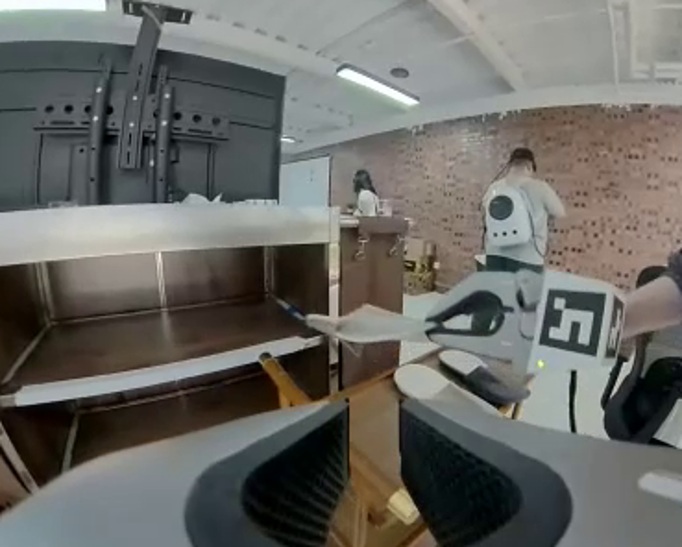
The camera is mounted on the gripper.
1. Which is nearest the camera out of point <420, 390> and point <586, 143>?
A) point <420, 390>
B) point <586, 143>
A) point <420, 390>
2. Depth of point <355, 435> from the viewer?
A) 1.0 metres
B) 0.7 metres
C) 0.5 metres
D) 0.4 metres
C) 0.5 metres
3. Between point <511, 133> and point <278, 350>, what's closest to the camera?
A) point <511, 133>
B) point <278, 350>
B) point <278, 350>
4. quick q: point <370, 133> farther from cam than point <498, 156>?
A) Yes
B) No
A) Yes
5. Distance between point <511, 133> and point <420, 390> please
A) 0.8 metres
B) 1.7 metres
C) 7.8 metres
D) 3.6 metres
D) 3.6 metres
